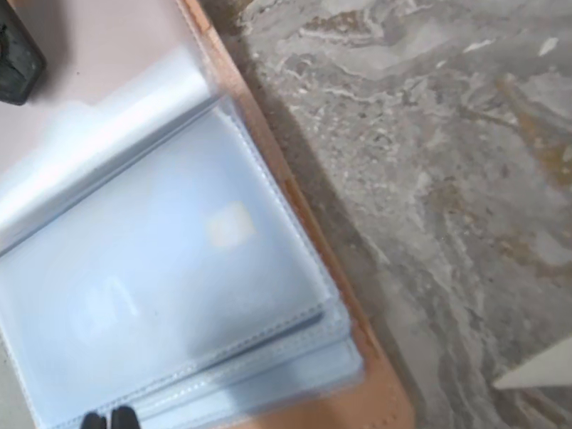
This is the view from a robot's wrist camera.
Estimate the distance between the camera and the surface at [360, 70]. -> 13.2 centimetres
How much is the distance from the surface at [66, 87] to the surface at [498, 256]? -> 11.5 centimetres
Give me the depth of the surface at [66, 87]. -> 13.1 centimetres
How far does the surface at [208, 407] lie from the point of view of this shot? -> 12.7 centimetres
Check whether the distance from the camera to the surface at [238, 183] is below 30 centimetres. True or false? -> True
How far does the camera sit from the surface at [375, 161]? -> 13.1 centimetres
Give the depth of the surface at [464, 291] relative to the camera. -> 12.8 centimetres
